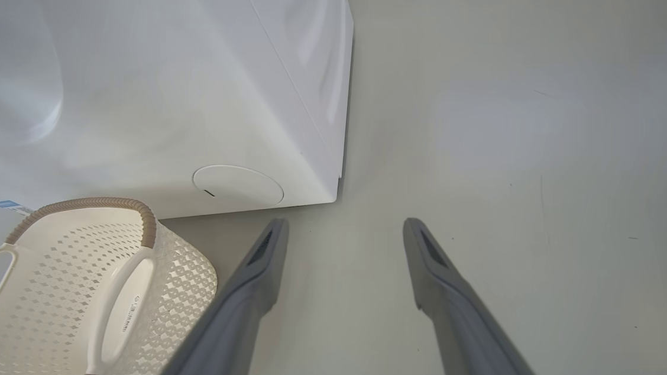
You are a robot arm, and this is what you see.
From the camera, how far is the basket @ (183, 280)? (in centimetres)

31.3

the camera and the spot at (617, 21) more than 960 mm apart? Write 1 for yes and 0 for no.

0

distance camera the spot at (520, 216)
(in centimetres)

30.2

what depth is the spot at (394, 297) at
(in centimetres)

30.2

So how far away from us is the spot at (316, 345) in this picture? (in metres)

0.303

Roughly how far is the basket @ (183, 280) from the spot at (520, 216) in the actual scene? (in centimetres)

36.3

